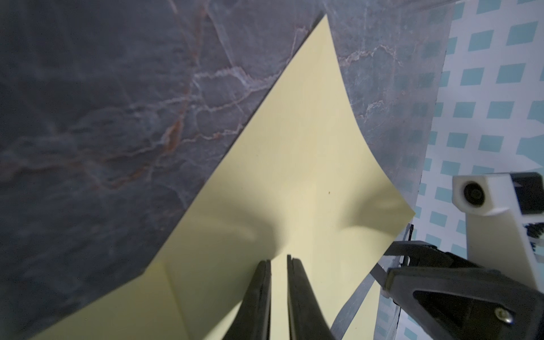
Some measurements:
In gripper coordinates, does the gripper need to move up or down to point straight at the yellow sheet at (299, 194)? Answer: up
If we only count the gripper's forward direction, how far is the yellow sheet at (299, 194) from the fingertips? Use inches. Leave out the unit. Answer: 0.9
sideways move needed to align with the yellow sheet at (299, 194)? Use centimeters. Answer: 1.3 to the right
